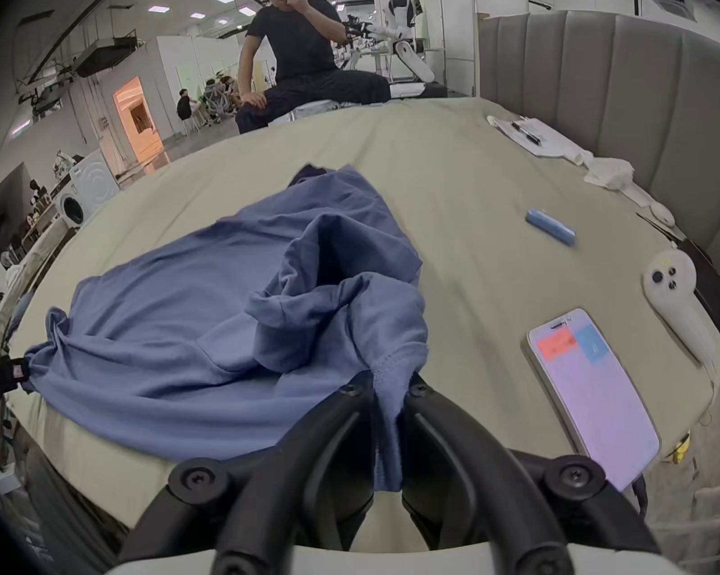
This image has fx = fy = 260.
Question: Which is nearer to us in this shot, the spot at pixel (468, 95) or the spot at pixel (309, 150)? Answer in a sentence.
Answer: Comparing the spot at pixel (468, 95) with the spot at pixel (309, 150), the nearer to the camera is the spot at pixel (309, 150).

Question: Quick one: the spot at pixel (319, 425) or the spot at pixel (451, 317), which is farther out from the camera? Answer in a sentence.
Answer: Checking the spot at pixel (451, 317) against the spot at pixel (319, 425), the farther from the camera turns out to be the spot at pixel (451, 317).

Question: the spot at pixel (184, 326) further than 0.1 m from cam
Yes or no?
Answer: yes

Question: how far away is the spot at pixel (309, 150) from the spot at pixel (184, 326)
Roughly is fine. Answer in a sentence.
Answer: From the spot at pixel (184, 326) to the spot at pixel (309, 150) it is 0.46 m.

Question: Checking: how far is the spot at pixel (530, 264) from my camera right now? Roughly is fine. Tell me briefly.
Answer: The spot at pixel (530, 264) sits 0.22 m from the camera.

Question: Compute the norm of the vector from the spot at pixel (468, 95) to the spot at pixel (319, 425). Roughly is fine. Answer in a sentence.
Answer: The spot at pixel (319, 425) lies at a distance from the spot at pixel (468, 95) of about 3.82 m.

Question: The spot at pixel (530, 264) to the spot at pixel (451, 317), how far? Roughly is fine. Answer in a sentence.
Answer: The segment joining the spot at pixel (530, 264) and the spot at pixel (451, 317) has a length of 0.11 m.

